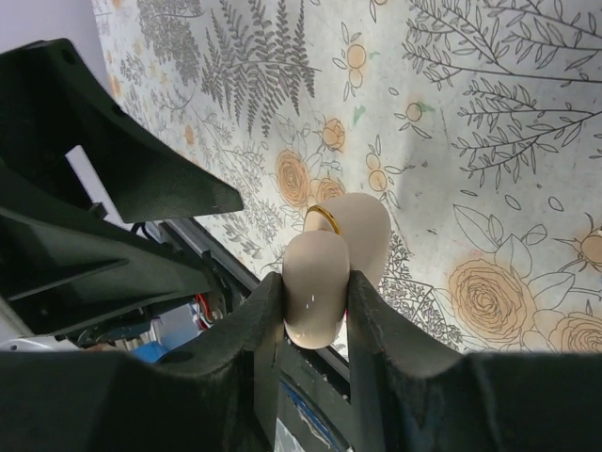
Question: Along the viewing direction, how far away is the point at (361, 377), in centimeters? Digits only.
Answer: 8.3

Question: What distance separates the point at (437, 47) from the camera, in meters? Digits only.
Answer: 0.158

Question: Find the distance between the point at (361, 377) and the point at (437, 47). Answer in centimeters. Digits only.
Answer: 13.3

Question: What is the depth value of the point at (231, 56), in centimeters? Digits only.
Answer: 29.0

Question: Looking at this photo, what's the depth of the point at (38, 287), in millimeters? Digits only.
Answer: 168

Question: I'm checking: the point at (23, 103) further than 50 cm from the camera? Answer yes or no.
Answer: No.

